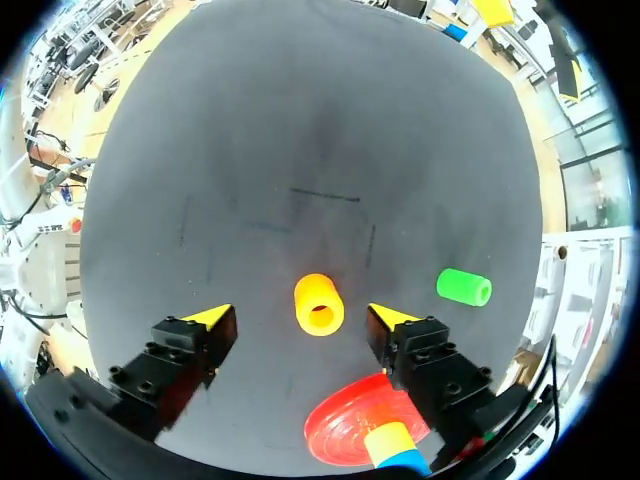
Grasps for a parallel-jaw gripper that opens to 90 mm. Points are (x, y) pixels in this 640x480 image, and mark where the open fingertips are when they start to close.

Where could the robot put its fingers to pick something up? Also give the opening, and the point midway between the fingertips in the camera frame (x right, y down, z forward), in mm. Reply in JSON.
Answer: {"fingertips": [[282, 306], [352, 290]], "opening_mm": 49, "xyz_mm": [6, 45, 141]}

